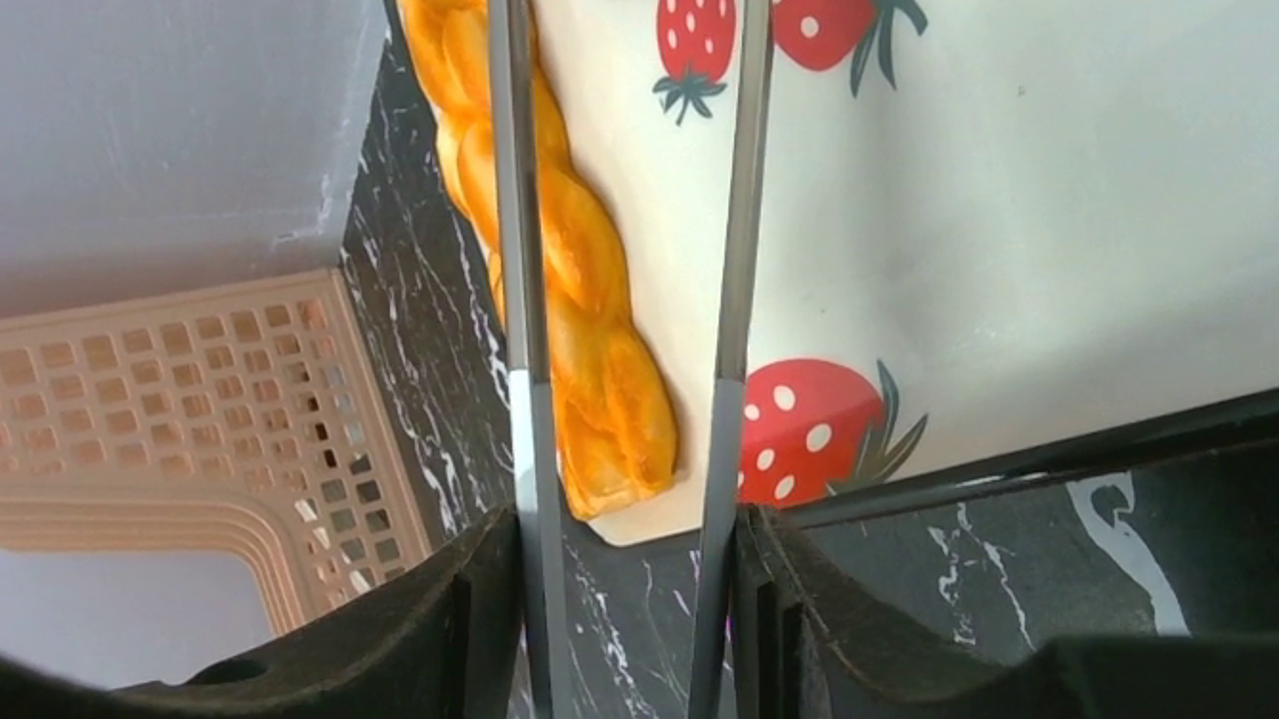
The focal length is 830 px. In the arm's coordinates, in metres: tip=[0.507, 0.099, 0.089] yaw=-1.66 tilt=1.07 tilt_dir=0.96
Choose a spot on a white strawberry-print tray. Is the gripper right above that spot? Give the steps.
White strawberry-print tray: pixel (1127, 192)
Going straight down, the gripper lands at: (882, 436)
Error right in the image ≈ 0.042 m
Error up in the image ≈ 0.058 m
Image right, in the arm's axes = (cos(yaw), sin(yaw)) = (cos(-1.66), sin(-1.66)) = (-0.089, -0.996)
Image up, in the arm's axes = (-sin(yaw), cos(yaw)) = (0.996, -0.089)
Move = error right × image right + error up × image up = 0.042 × (-0.089, -0.996) + 0.058 × (0.996, -0.089) = (0.054, -0.047) m
Goal = tip + move = (0.507, 0.099) + (0.054, -0.047) = (0.561, 0.052) m
Distance to move = √(0.054² + (-0.047)²) = 0.072 m
Lined up (within 0.02 m)? 0.072 ≥ 0.02, so no
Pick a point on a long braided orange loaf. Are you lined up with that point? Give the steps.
Long braided orange loaf: pixel (614, 412)
Going straight down, the gripper lands at: (882, 436)
Error right in the image ≈ -0.088 m
Error up in the image ≈ -0.022 m, ignoring height (the point only appears above the landing spot because of the viewpoint)
Image right, in the arm's axes = (cos(yaw), sin(yaw)) = (cos(-1.66), sin(-1.66)) = (-0.089, -0.996)
Image up, in the arm's axes = (-sin(yaw), cos(yaw)) = (0.996, -0.089)
Move = error right × image right + error up × image up = -0.088 × (-0.089, -0.996) + (-0.022) × (0.996, -0.089) = (-0.014, 0.090) m
Goal = tip + move = (0.507, 0.099) + (-0.014, 0.090) = (0.493, 0.189) m
Distance to move = √((-0.014)² + 0.090²) = 0.091 m
Lined up (within 0.02 m)? 0.091 ≥ 0.02, so no
